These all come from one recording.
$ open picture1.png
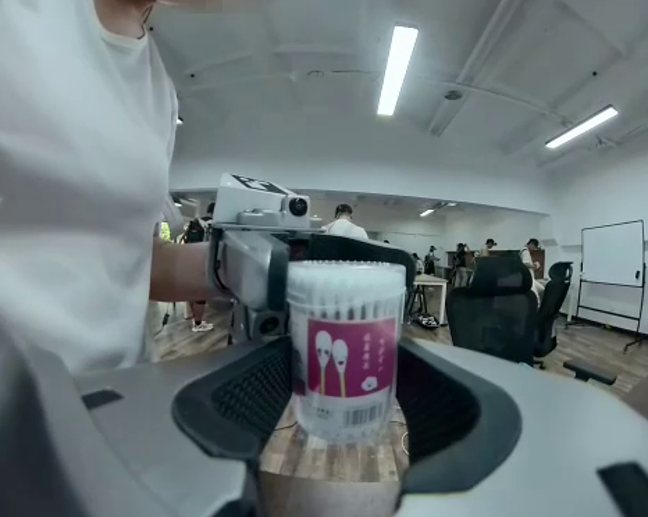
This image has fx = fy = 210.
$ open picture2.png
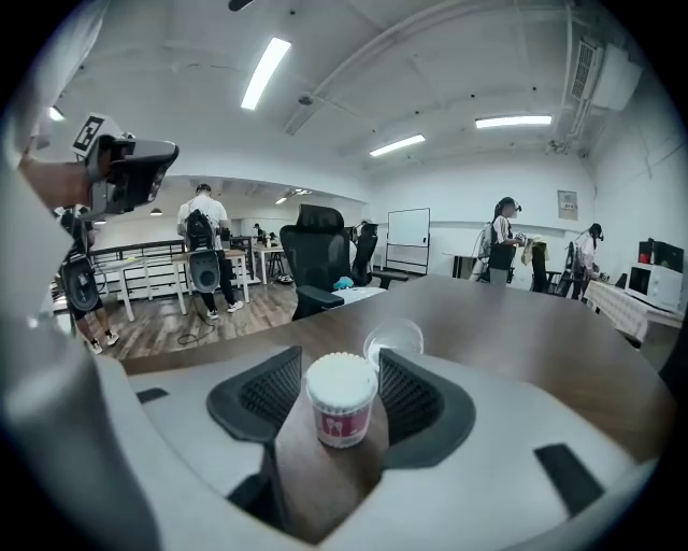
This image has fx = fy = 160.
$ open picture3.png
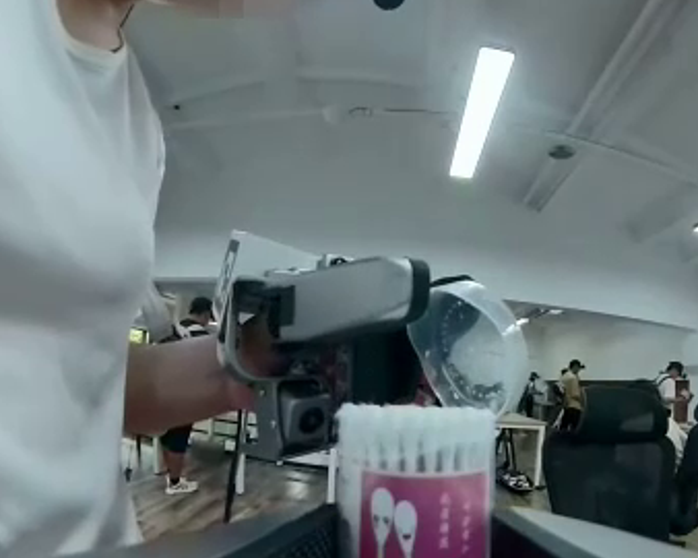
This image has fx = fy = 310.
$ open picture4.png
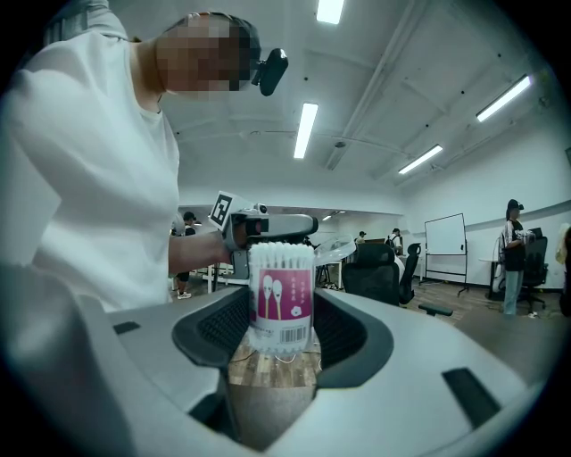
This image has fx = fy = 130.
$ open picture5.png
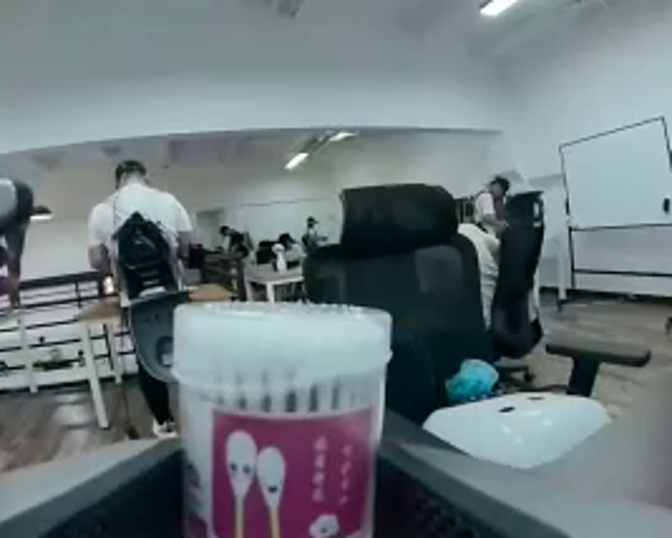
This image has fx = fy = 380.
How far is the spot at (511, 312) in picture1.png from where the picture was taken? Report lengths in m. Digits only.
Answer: 0.75
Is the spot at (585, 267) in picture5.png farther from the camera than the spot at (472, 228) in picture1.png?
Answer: No.
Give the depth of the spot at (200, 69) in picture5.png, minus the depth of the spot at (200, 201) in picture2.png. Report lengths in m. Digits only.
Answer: 1.91
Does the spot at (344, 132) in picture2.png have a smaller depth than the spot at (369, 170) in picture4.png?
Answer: Yes.
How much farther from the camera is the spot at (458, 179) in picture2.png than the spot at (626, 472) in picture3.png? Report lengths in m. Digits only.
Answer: 2.54
